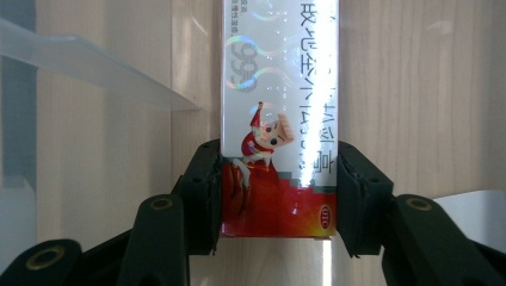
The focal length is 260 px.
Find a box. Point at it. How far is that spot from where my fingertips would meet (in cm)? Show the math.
Where the fingertips would meet: pixel (273, 157), depth ≈ 11.2 cm
Box: pixel (279, 32), depth ≈ 8.7 cm
Forward = object depth − fingertip depth = 8.7 − 11.2 = -2.5 cm
Right of the fingertips ≈ 0.0 cm
Down from the fingertips ≈ -4.4 cm
Straight-line distance = √(forward² + right² + down²) = √((-2.5)² + 0.0² + (-4.4)²) = 5.1 cm
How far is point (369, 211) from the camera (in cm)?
7.2
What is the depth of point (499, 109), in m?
0.13
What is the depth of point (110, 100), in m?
0.14
